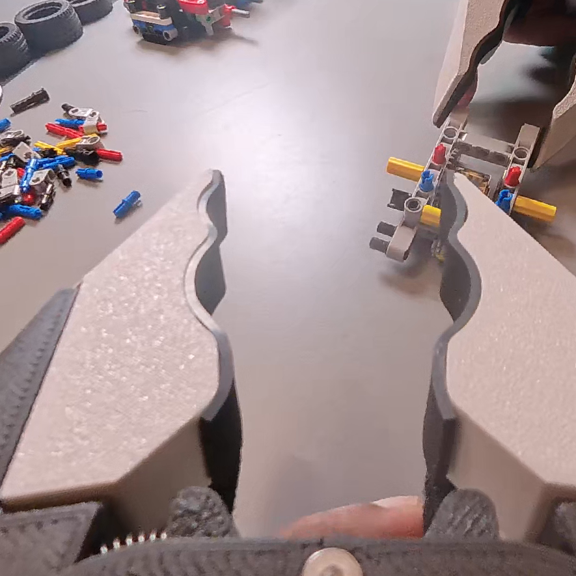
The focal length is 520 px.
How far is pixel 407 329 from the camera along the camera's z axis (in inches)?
7.75

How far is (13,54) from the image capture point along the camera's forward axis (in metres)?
0.382

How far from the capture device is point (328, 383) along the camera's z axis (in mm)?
191

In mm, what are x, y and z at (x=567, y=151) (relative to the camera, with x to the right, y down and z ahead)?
(136, -66, 236)

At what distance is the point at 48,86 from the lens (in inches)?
14.39

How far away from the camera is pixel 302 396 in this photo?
0.190 metres

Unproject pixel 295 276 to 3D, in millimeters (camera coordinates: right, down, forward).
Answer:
(5, -6, 223)

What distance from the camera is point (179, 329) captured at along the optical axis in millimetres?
87

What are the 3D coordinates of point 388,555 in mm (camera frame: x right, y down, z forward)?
(10, 26, 55)

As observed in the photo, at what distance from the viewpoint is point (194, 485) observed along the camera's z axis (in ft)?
0.249

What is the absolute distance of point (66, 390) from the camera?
7.9 cm

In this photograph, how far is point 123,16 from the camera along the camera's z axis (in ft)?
1.389
